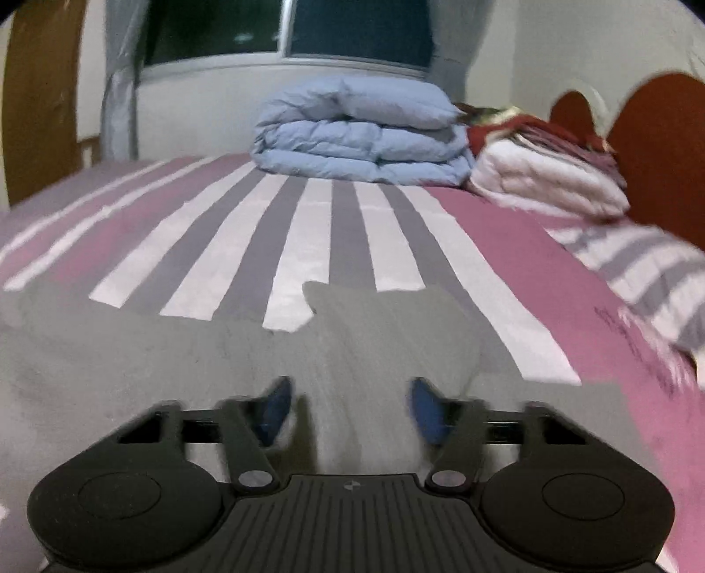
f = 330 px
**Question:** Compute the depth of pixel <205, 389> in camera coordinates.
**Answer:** 191 millimeters

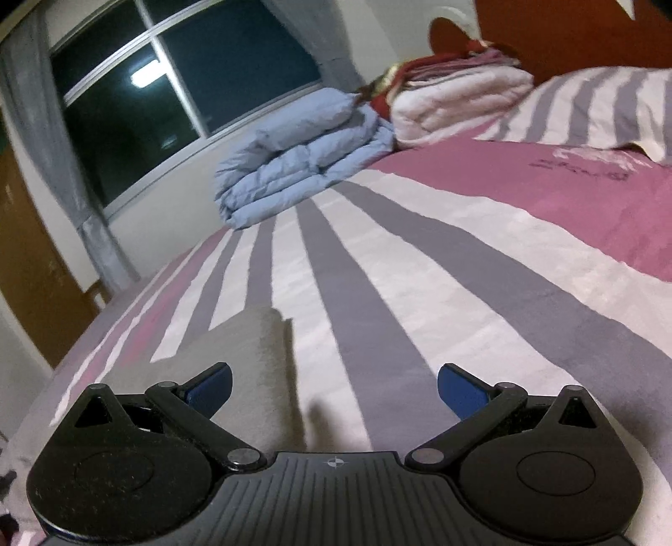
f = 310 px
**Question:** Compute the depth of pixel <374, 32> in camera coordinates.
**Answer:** 1406 millimeters

